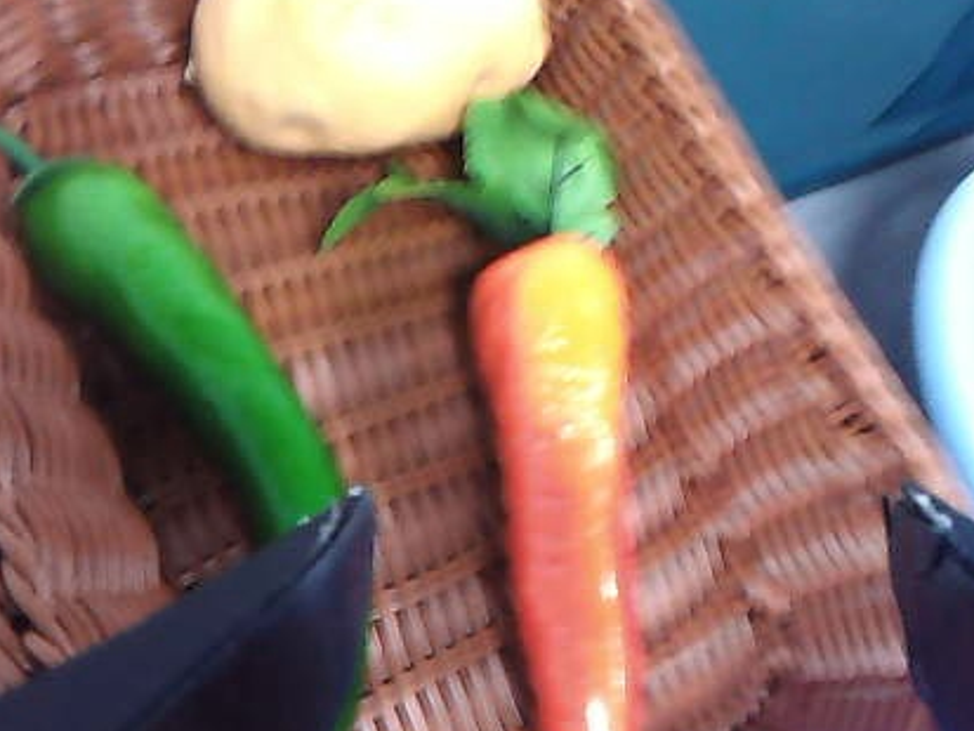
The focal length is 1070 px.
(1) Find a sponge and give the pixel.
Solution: No sponge in this image
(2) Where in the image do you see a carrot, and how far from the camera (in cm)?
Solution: (557, 519), 25.4cm
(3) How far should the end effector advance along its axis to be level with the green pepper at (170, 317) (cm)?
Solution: 11.6
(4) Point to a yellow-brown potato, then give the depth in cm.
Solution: (371, 22), 26.2cm
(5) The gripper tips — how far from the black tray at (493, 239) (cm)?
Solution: Not in this picture
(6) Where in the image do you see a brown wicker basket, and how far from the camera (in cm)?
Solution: (758, 378), 28.2cm
